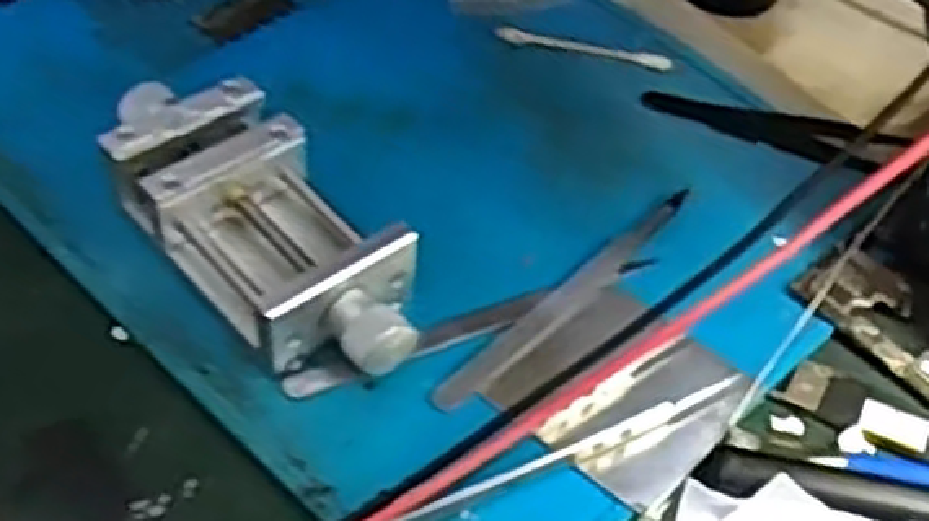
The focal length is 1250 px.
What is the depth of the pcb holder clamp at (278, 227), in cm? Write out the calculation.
Opposite edges: (131, 87), (405, 361)
Real span across the line of sight ≈ 12.7 cm
Apparent span = sqrt((405 - 131)^2 + (361 - 87)^2) = 387 px
Distance = focal length * real span / apparent span = 1250 * 12.7 / 387 = 41.0 cm
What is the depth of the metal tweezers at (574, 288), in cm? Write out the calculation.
Opposite edges: (435, 406), (685, 195)
Real span across the line of sight ≈ 11.2 cm
Apparent span = sqrt((685 - 435)^2 + (406 - 195)^2) = 327 px
Distance = focal length * real span / apparent span = 1250 * 11.2 / 327 = 42.8 cm
